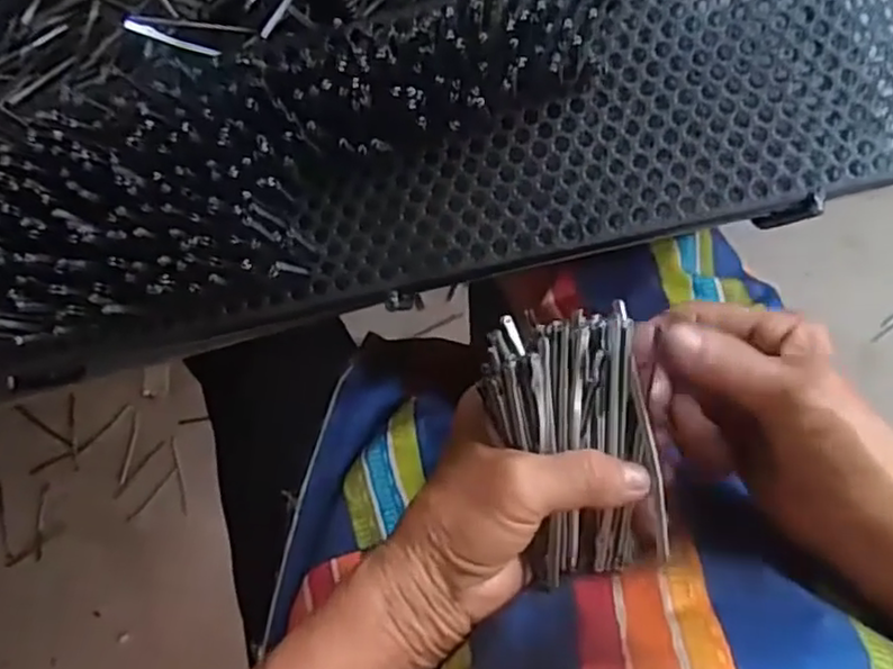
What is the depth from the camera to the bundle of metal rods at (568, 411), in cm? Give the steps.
Edge pixels: (548, 321), (598, 574)
Actual size across the view ≈ 10.7 cm
Size in the image = √((598 - 548)² + (574 - 321)²) = 258 px
Focal length ≈ 750 px
Distance = focal length × actual size / size in the image = 750 × 10.7 / 258 = 31.1 cm
